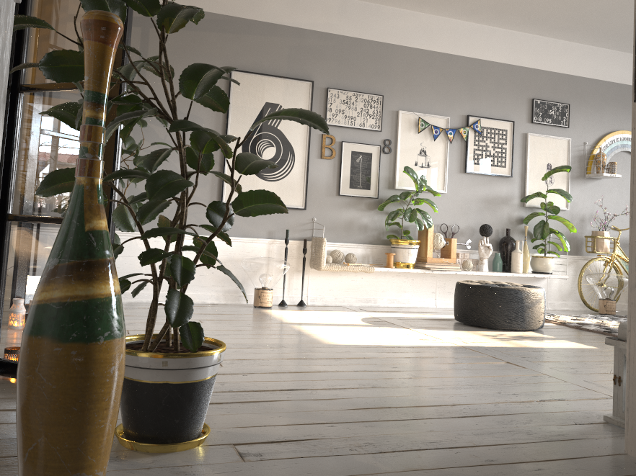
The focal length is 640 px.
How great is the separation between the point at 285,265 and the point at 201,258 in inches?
130

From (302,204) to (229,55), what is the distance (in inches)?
60.2

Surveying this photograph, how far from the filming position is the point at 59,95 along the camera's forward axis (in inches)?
102

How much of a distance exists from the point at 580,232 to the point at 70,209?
672cm

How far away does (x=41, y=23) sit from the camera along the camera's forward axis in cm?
201

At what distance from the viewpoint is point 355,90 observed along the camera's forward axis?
20.2 feet

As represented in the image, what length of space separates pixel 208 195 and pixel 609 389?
3.68 metres

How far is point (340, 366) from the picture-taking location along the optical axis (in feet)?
10.9

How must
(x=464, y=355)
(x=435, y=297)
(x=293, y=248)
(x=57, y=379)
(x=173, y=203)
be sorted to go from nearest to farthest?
1. (x=57, y=379)
2. (x=464, y=355)
3. (x=173, y=203)
4. (x=293, y=248)
5. (x=435, y=297)

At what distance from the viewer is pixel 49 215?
103 inches

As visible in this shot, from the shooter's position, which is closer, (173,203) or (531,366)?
(531,366)

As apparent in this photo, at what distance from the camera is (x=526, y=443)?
7.27 feet

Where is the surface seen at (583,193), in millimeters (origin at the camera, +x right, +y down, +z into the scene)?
(2981, -502, 7136)

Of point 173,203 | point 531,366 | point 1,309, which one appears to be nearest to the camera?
point 1,309

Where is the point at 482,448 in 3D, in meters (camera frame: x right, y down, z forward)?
(0.54, 0.68, 2.14)

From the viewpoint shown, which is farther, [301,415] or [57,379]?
[301,415]

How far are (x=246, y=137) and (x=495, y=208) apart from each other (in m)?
5.22

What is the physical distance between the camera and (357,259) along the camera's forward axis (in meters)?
6.21

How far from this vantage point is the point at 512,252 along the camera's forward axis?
21.5 ft

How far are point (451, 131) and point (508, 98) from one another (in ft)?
2.77

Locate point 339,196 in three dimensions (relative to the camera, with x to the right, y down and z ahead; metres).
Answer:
(0.20, -0.40, 6.13)

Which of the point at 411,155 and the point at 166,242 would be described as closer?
the point at 166,242

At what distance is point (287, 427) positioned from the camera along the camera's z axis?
2.24 metres
